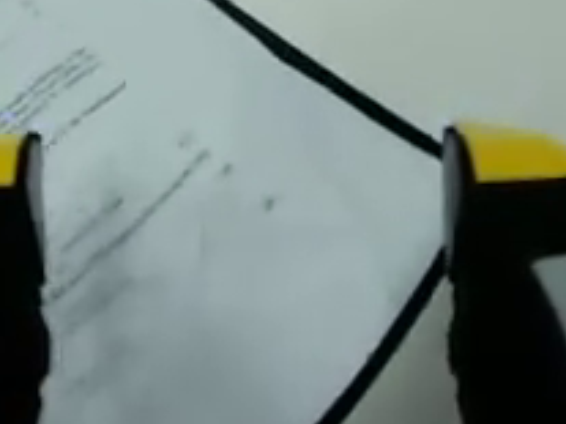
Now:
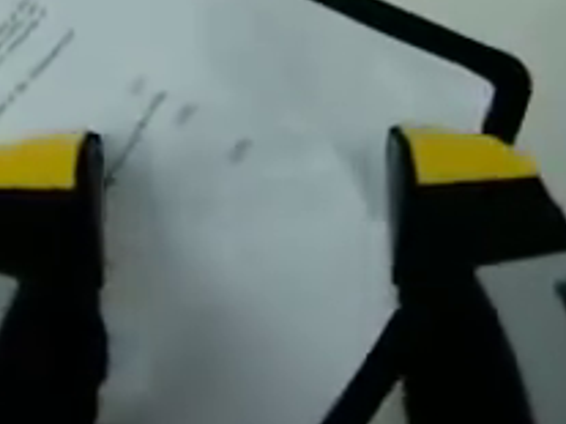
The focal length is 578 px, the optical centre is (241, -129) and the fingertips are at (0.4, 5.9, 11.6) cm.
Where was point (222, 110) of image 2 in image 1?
[252, 170]
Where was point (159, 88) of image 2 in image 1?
[204, 146]
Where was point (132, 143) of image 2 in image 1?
[174, 187]
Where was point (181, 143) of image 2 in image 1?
[218, 193]
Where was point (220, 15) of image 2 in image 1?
[254, 94]
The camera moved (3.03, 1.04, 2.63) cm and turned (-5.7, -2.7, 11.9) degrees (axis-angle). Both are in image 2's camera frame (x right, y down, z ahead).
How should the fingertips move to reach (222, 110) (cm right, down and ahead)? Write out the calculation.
In image 1: (252, 170)
Lens distortion: too large to triangulate
Depth by eye ≈ 12.9 cm
Right of the camera ≈ -0.5 cm
Down from the camera ≈ 5.7 cm
Offset = (right, down, depth) - fingertips = (-0.5, 5.7, 12.9) - (0.4, 5.9, 11.6) = (-0.9, -0.2, 1.3) cm
Would closing now pinch that exact spot? maybe
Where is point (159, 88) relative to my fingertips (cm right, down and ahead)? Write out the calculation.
In image 1: (204, 146)
Lens distortion: large, but it mostly cancels out here
With the camera's turn undone = (204, 146) rotated by (5.7, 2.7, -11.9) degrees = (281, 78)
Shift in x = 281 - 159 = 122 px
Pixels from centre = 281 - 241 = 40 px
Depth = (focal length × move right - pixels from centre × move ahead) / shift = (578 × 3.03 - 40 × 2.63) / 122 = (1751.34 - 105.2) / 122 = 1646.14 / 122 = 13.5 cm
Right of the camera ≈ -2.0 cm
Down from the camera ≈ 5.3 cm
Offset = (right, down, depth) - fingertips = (-2.0, 5.3, 13.5) - (0.4, 5.9, 11.6) = (-2.4, -0.6, 1.9) cm
Would closing now pinch that exact spot? no
